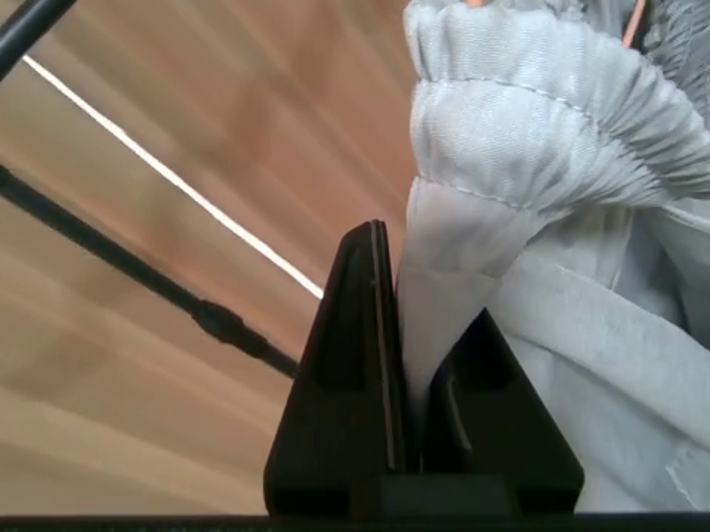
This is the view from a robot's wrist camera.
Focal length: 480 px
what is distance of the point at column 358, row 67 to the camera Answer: about 81.3 centimetres
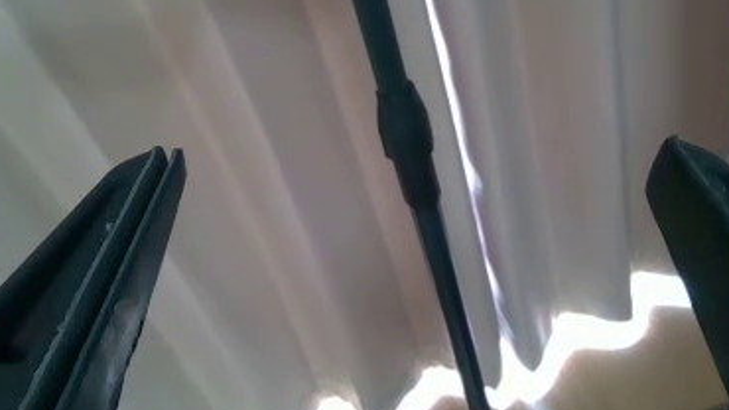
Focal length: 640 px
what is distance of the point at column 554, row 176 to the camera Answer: about 86.4 centimetres
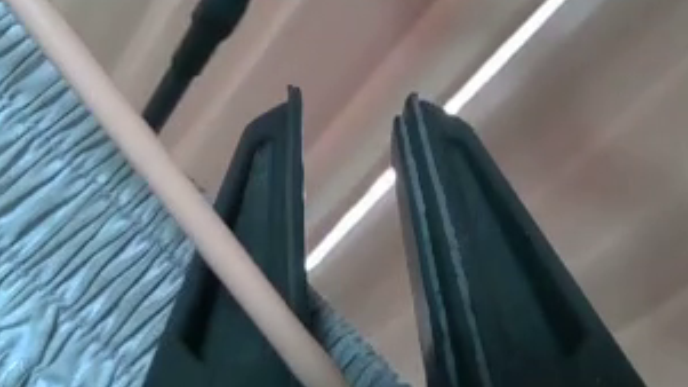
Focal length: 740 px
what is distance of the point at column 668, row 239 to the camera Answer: about 66.3 centimetres
